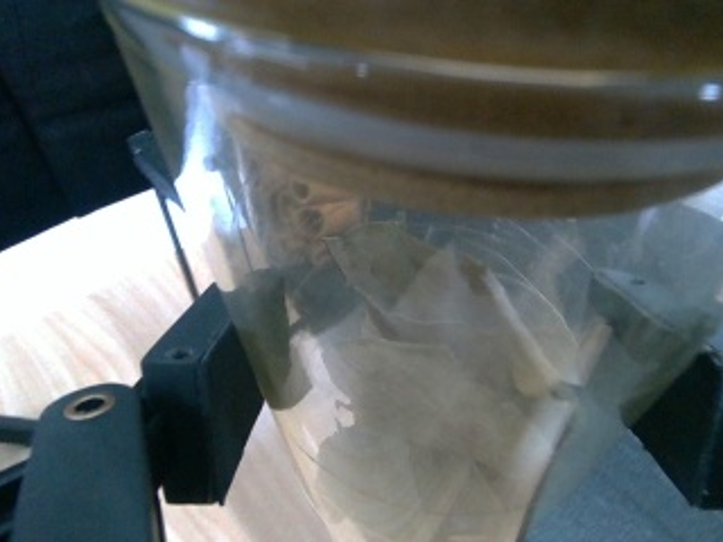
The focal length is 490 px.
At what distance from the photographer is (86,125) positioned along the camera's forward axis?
1.101 metres

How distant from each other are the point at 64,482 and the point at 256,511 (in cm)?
33.4

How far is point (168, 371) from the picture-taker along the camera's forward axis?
0.072 meters

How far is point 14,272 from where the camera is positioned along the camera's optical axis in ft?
3.570

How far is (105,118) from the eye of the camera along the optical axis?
112.0cm

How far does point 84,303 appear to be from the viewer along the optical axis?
48.7 centimetres

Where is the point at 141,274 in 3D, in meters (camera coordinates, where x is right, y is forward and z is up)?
(-0.223, 0.511, -0.003)

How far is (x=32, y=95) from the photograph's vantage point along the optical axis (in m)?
1.008

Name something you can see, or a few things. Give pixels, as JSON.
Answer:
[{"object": "glass jar", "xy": [441, 373]}, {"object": "cork lid", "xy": [500, 159]}]

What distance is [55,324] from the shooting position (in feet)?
1.544

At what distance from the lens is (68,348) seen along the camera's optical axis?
45.0cm

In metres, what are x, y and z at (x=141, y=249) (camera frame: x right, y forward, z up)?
(-0.494, 1.134, 0.049)

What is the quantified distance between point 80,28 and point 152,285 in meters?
0.776

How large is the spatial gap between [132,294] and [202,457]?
46.3 centimetres
